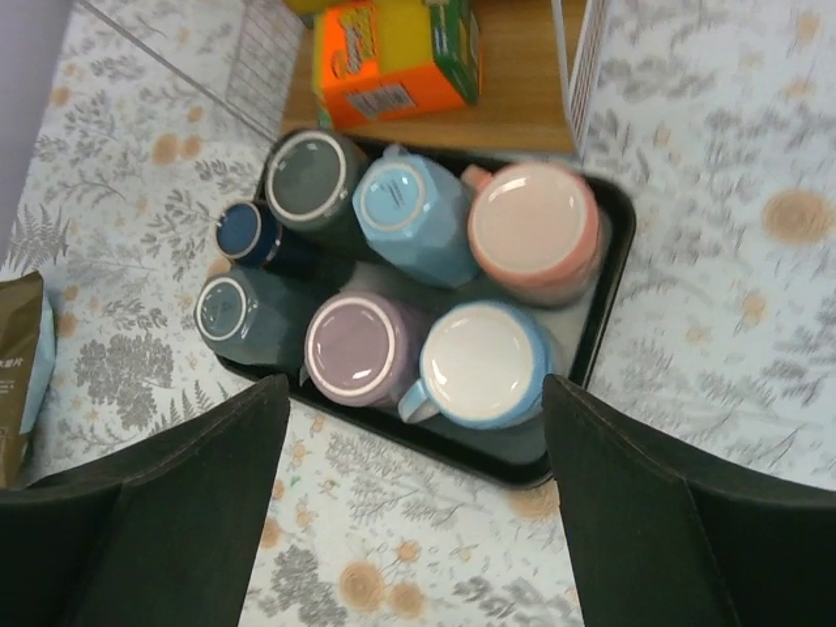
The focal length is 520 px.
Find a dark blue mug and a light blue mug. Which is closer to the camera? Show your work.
Dark blue mug: at (251, 238), depth ≈ 41.6 cm
Light blue mug: at (410, 203), depth ≈ 33.3 cm
Compare the depths: 33.3 < 41.6
Closer: light blue mug
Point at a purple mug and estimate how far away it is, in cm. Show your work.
Location: (367, 336)
Opposite edges: (346, 405), (378, 295)
Size in the image = sqrt((378 - 346)^2 + (405 - 295)^2) = 115 px
Actual size ≈ 8.1 cm
Distance = focal length * actual size / size in the image = 520 * 8.1 / 115 = 36.6 cm
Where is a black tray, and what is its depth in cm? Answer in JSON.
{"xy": [483, 453], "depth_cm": 40.3}
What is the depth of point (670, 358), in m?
0.36
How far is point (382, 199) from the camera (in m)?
0.34
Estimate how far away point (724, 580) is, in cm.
6.1
